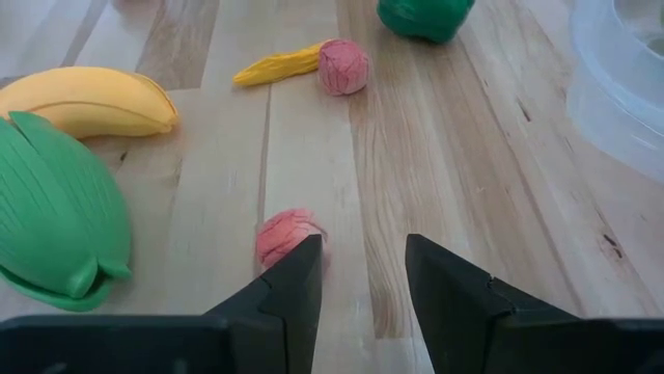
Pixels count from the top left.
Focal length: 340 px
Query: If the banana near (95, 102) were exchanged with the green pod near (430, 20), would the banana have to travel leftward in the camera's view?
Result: no
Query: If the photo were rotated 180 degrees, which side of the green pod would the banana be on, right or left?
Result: right
